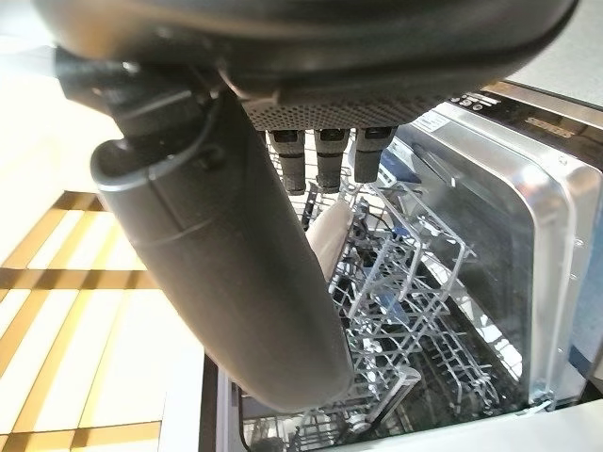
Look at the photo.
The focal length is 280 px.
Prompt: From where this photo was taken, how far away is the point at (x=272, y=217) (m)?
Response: 0.064 m.

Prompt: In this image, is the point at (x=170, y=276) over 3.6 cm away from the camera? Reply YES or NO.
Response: YES

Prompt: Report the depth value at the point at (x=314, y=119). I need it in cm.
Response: Somewhere near 8.2 cm.

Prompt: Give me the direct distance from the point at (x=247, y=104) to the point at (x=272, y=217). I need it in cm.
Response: Just about 2.7 cm.

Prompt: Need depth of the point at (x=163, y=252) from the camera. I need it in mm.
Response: Around 57 mm.

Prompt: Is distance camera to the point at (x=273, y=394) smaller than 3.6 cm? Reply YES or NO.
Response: NO

